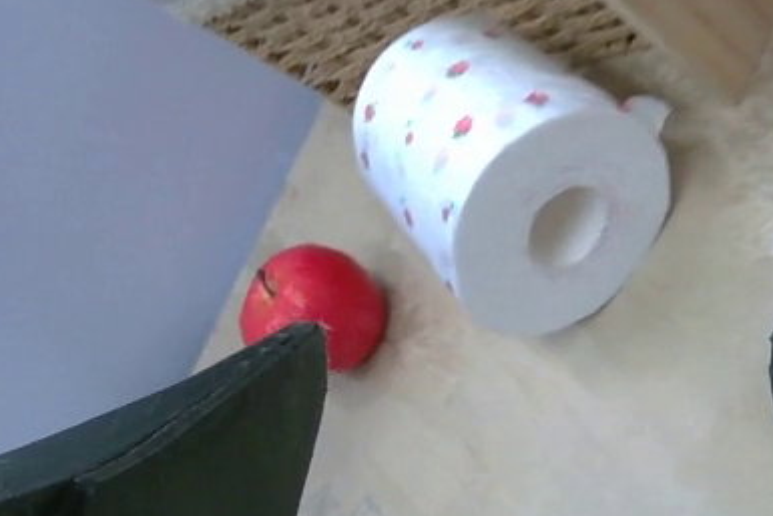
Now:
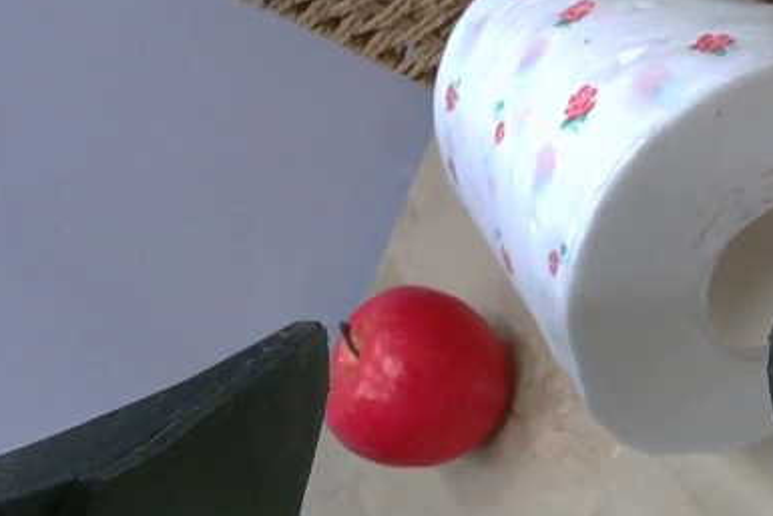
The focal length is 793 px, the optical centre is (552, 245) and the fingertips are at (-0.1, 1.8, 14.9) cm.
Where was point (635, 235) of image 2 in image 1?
[492, 201]
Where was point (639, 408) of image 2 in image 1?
[492, 305]
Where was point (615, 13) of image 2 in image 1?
[481, 72]
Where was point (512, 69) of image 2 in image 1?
[417, 100]
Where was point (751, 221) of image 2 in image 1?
[554, 196]
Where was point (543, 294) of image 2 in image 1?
[436, 234]
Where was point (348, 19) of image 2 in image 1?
[270, 41]
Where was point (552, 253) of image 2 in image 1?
[444, 209]
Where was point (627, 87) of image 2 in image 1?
[491, 119]
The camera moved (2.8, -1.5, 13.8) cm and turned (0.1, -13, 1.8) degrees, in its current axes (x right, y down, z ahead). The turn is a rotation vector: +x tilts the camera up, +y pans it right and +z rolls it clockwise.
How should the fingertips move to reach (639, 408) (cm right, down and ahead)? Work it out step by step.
Same point in image 1: (492, 305)
Lens distortion: small
Corrected for the turn = (492, 305) rotated by (-0.1, 13, -1.8) degrees = (675, 306)
Shift in y = 306 - 408 = -102 px
Pixels from centre = 306 - 245 = 61 px
Depth = (focal length * move down - pixels from centre * move ahead) / shift = (793 * (-1.5) - 61 * 13.8) / (-102) = (-1189.5 - 841.8) / (-102) = -2031.3 / (-102) = 19.9 cm
Right of the camera = (x - centre x) * depth / focal length = (639 - 552) * 19.9 / 793 = 2.2 cm
Down from the camera = (y - centre y) * depth / focal length = (408 - 245) * 19.9 / 793 = 4.1 cm
Offset = (right, down, depth) - fingertips = (2.2, 4.1, 19.9) - (-0.1, 1.8, 14.9) = (2.3, 2.3, 5.0) cm
Between the fingers? no
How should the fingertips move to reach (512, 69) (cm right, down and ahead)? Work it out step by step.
Same point in image 1: (417, 100)
Lens distortion: small
Corrected for the turn = (417, 100) rotated by (-0.1, 13, -1.8) degrees = (594, 105)
Shift in x = 594 - 512 = 82 px
Pixels from centre = 594 - 552 = 42 px
Depth = (focal length * move right - pixels from centre * move ahead) / shift = (793 * 2.8 - 42 * 13.8) / 82 = (2220.4 - 579.6) / 82 = 1640.8 / 82 = 20.0 cm
Right of the camera = (x - centre x) * depth / focal length = (512 - 552) * 20.0 / 793 = -1.0 cm
Down from the camera = (y - centre y) * depth / focal length = (69 - 245) * 20.0 / 793 = -4.4 cm
Offset = (right, down, depth) - fingertips = (-1.0, -4.4, 20.0) - (-0.1, 1.8, 14.9) = (-0.9, -6.2, 5.1) cm
Between the fingers? no
